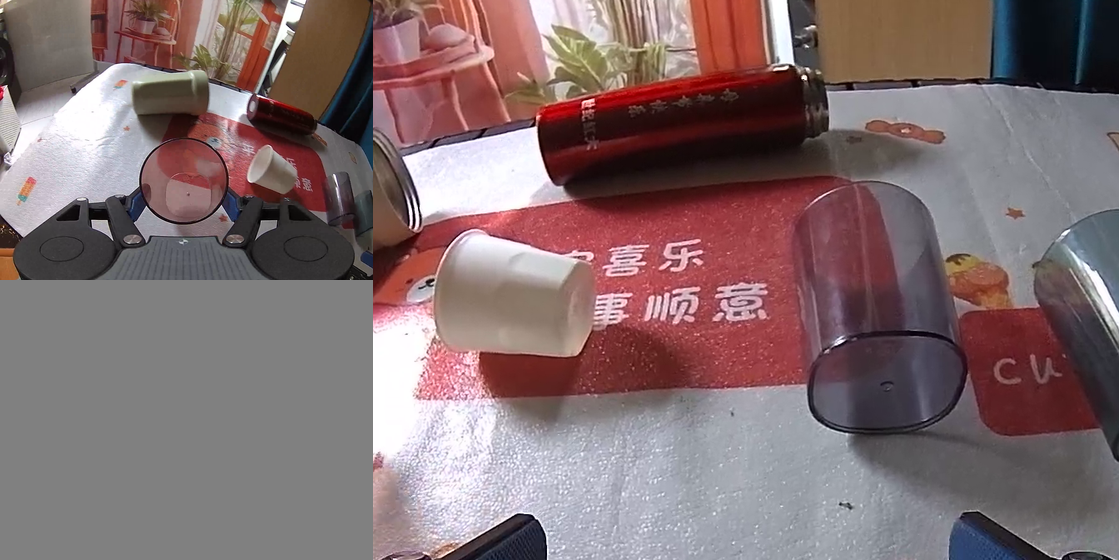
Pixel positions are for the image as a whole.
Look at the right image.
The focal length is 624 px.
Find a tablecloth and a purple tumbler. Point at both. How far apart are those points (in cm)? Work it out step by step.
Tablecloth: at (693, 498), depth ~ 24.4 cm
Purple tumbler: at (882, 329), depth ~ 21.1 cm
Gap in the image plane ~ 9.4 cm
Depth gap = 24.4 - 21.1 = 3.3 cm
Straight-line distance = sqrt(gap in the image plane**2 + depth gap**2) = sqrt(9.4**2 + 3.3**2) = 10.0 cm
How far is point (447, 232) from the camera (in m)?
0.409
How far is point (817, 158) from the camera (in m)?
0.409
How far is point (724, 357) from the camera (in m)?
0.293
